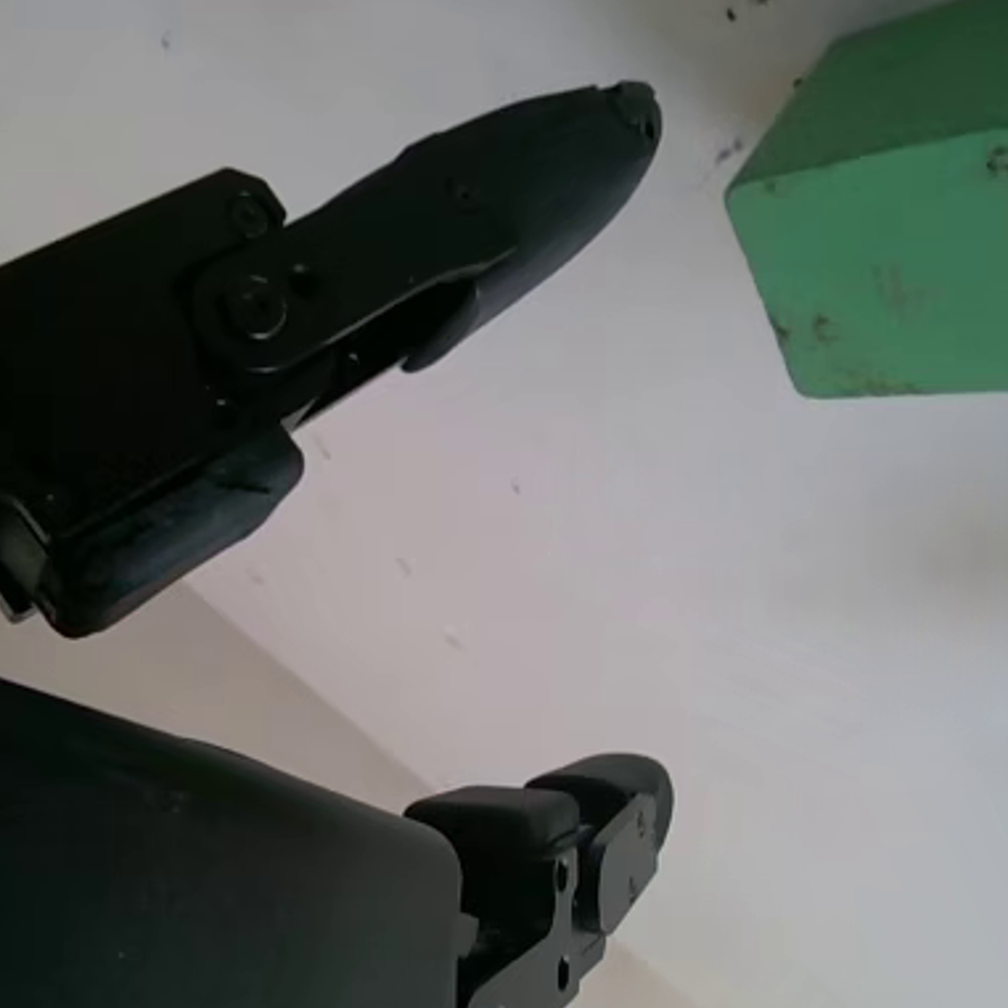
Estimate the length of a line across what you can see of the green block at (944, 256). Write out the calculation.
True span ≈ 6.8 cm
Opposite edges: (917, 10), (959, 392)
Span in pixels = sqrt((959 - 917)^2 + (392 - 10)^2) = 384 px
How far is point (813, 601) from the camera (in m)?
0.315
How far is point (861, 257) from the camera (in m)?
0.168
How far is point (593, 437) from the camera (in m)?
0.317
